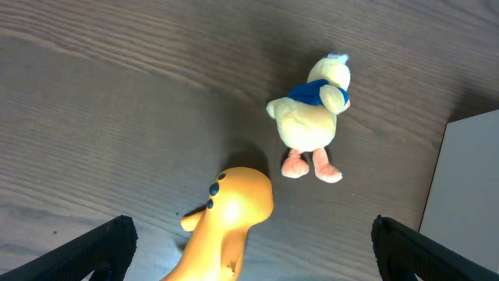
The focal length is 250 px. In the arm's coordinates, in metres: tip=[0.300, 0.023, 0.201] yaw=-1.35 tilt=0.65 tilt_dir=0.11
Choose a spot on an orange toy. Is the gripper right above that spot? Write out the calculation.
Orange toy: at (239, 206)
Going straight down, the gripper lands at: (237, 205)
Offset right in the image ≈ 0.002 m
Offset up in the image ≈ 0.000 m
Image right, in the arm's axes = (cos(yaw), sin(yaw)) = (cos(-1.35), sin(-1.35)) = (0.219, -0.976)
Image up, in the arm's axes = (-sin(yaw), cos(yaw)) = (0.976, 0.219)
Move = offset right × image right + offset up × image up = 0.002 × (0.219, -0.976) + 0.000 × (0.976, 0.219) = (0.000, -0.002) m
Target = tip + move = (0.300, 0.023) + (0.000, -0.002) = (0.300, 0.021) m
Distance to move = √(0.000² + (-0.002)²) = 0.002 m
Lined up (within 0.02 m)? 0.002 < 0.02, so yes
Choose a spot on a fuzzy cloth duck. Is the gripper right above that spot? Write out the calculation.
Fuzzy cloth duck: at (304, 112)
Going straight down, the gripper lands at: (237, 205)
Offset right in the image ≈ 0.067 m
Offset up in the image ≈ 0.094 m
Image right, in the arm's axes = (cos(yaw), sin(yaw)) = (cos(-1.35), sin(-1.35)) = (0.219, -0.976)
Image up, in the arm's axes = (-sin(yaw), cos(yaw)) = (0.976, 0.219)
Move = offset right × image right + offset up × image up = 0.067 × (0.219, -0.976) + 0.094 × (0.976, 0.219) = (0.106, -0.045) m
Target = tip + move = (0.300, 0.023) + (0.106, -0.045) = (0.406, -0.022) m
Distance to move = √(0.106² + (-0.045)²) = 0.115 m
Lined up (within 0.02 m)? 0.115 ≥ 0.02, so no
